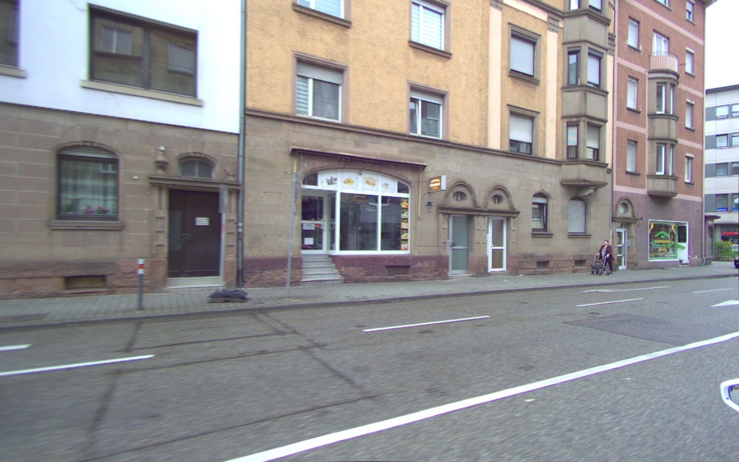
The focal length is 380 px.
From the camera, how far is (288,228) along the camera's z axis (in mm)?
11278

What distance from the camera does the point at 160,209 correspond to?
9565 mm

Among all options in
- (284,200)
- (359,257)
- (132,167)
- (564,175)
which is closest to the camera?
(132,167)

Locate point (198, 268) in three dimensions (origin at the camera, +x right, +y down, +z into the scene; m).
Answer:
(-4.79, 0.92, 10.44)

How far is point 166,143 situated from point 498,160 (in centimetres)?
1207

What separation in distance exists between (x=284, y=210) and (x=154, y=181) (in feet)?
11.1

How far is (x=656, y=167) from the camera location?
71.8ft

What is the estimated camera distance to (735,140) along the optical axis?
1632 inches

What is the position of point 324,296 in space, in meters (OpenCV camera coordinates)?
(-1.19, 1.50, 9.41)

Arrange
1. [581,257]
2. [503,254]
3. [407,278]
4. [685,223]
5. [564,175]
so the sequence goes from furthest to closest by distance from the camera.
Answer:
1. [685,223]
2. [581,257]
3. [564,175]
4. [503,254]
5. [407,278]

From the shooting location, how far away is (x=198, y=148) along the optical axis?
1007cm

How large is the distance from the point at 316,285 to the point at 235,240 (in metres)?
2.57

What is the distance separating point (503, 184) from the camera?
15.7m

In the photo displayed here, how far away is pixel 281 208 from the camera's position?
441 inches

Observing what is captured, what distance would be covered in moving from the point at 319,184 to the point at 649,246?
78.3 ft

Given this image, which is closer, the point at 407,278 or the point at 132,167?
the point at 132,167

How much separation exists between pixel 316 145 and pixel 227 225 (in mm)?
3538

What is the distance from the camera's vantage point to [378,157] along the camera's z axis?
497 inches

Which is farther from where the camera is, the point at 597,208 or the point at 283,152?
the point at 597,208

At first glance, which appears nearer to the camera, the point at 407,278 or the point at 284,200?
the point at 284,200

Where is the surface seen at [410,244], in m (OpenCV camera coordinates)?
(1.37, 0.36, 13.56)

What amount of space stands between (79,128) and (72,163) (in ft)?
3.45

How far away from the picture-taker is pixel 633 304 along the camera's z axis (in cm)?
885
